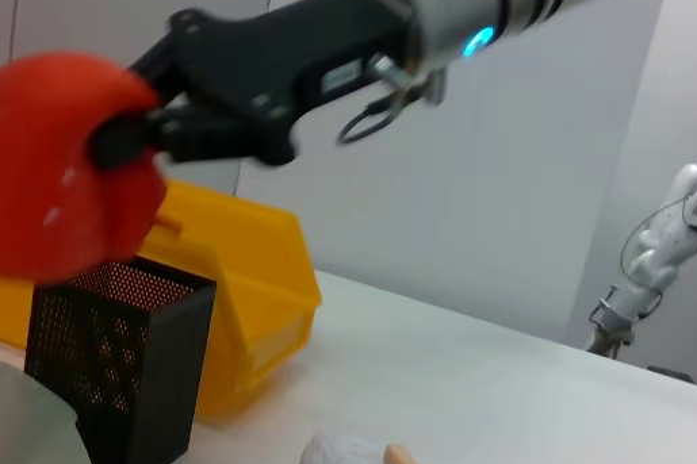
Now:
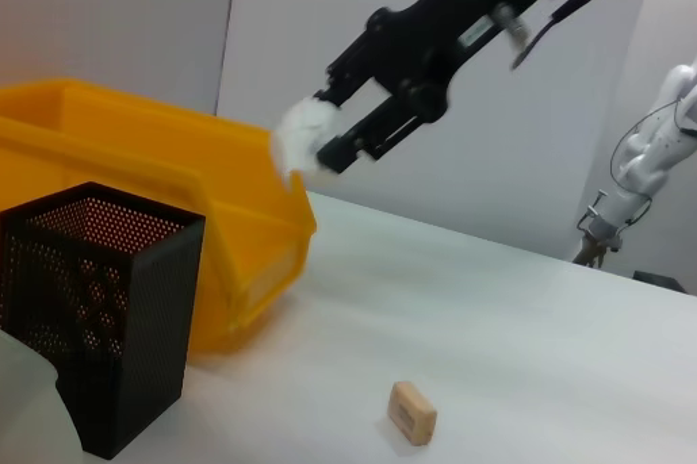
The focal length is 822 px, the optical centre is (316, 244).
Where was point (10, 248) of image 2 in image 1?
[42, 303]
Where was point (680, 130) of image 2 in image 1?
[688, 227]
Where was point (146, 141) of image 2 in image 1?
[169, 217]
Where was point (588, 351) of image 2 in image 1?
[578, 427]
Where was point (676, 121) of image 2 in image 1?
[684, 217]
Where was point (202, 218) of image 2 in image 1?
[213, 283]
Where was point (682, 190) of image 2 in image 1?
[696, 286]
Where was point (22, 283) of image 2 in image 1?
[51, 335]
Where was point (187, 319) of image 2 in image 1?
[197, 376]
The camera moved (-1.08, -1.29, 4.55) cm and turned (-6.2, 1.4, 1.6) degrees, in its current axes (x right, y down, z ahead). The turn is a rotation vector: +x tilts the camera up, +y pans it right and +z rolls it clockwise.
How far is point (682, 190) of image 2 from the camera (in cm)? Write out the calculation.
Same point in image 1: (696, 286)
Lens distortion: small
Without the rotation = (696, 286) rotated by (6.2, -1.4, -1.6) degrees = (672, 187)
Disparity in x = 672 - 682 = -10 px
Pixels from centre = 672 - 316 = 356 px
Depth = (focal length * move right - pixels from centre * move ahead) / disparity = (822 * (-1.08) - 356 * 4.55) / (-10) = (-887.76 - 1619.8) / (-10) = -2507.56 / (-10) = 250.8 cm
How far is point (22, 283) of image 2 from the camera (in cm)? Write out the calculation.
Same point in image 1: (51, 335)
Lens distortion: small
Without the rotation = (51, 335) rotated by (6.2, -1.4, -1.6) degrees = (32, 254)
Disparity in y = 254 - 283 = -29 px
Pixels from centre = 254 - 244 = 10 px
Depth = (focal length * move down - pixels from centre * move ahead) / disparity = (822 * (-1.29) - 10 * 4.55) / (-29) = (-1060.38 - 45.5) / (-29) = -1105.88 / (-29) = 38.1 cm
